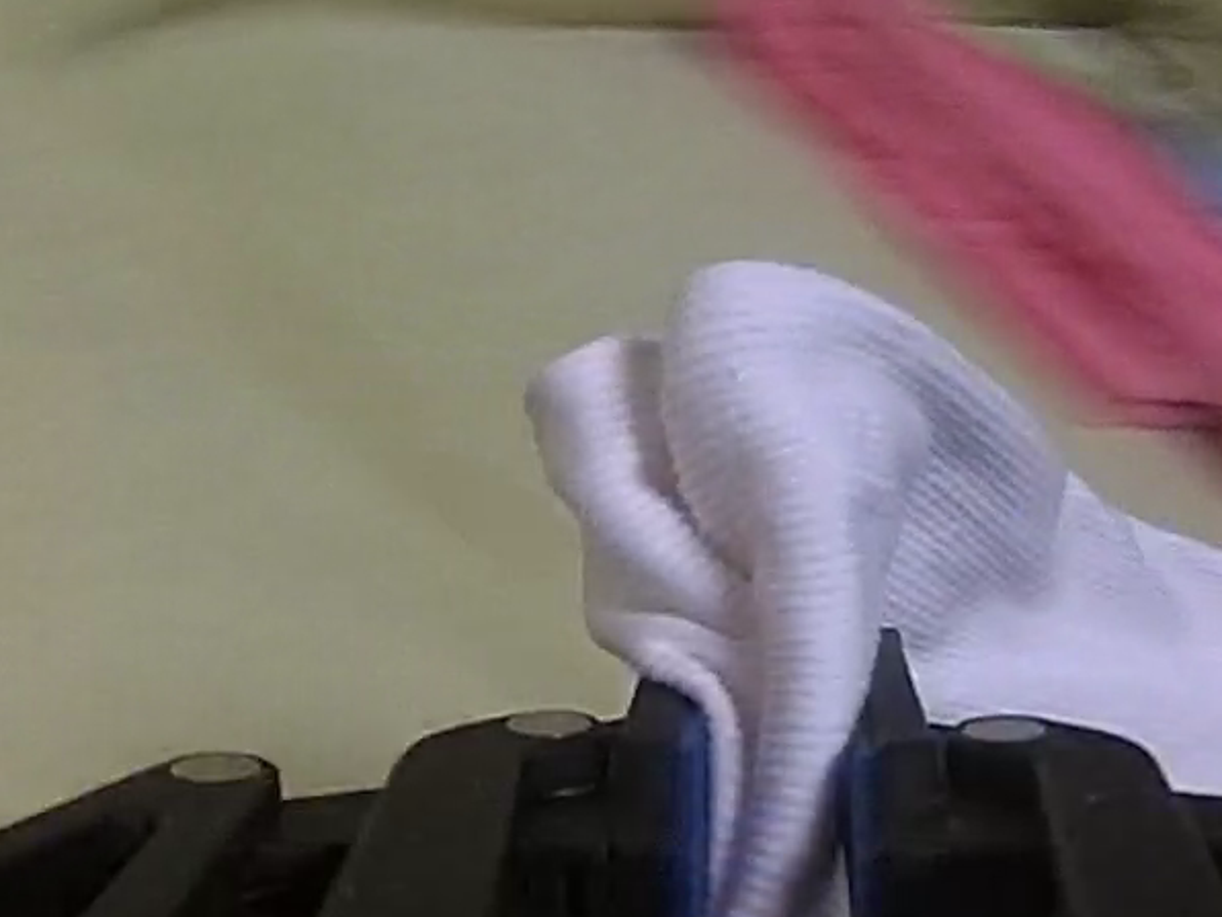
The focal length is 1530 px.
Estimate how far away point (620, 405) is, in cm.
14.5
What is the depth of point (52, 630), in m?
0.38
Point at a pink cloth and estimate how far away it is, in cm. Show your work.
Position in the image: (1073, 228)
Edges: (980, 304), (1135, 129)
Apparent size = √((1135 − 980)² + (304 − 129)²) = 234 px
Physical size ≈ 12.4 cm
Depth = focal length × physical size ÷ apparent size = 1530 × 12.4 ÷ 234 = 81.1 cm
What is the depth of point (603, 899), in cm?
9.7
